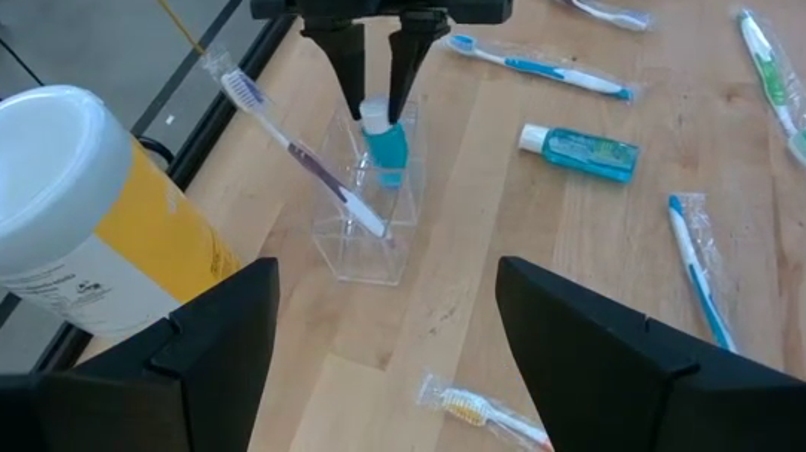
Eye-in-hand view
### how far left-right is the purple toothbrush at x=296, y=150 relative to the hand
4.4cm left

### How far forward must the end effector still travel before its fingertips draw even with the purple toothbrush at x=296, y=150?
24.4cm

### By how much should the gripper move forward to bring its tips level with the teal tube at x=385, y=150?
27.8cm

### Sighting down the gripper, is the teal tube at x=385, y=150 within 3cm of that line?
no

